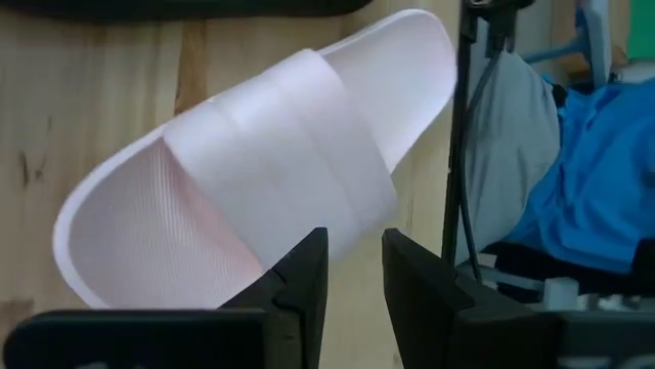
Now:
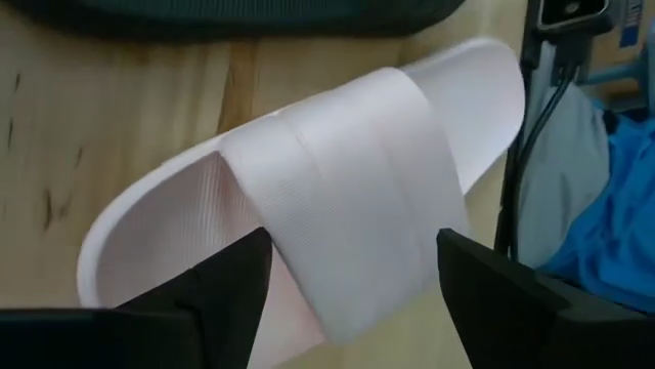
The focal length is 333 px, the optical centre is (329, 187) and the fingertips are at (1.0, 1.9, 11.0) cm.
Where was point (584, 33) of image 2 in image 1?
[512, 8]
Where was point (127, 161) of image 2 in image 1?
[93, 134]
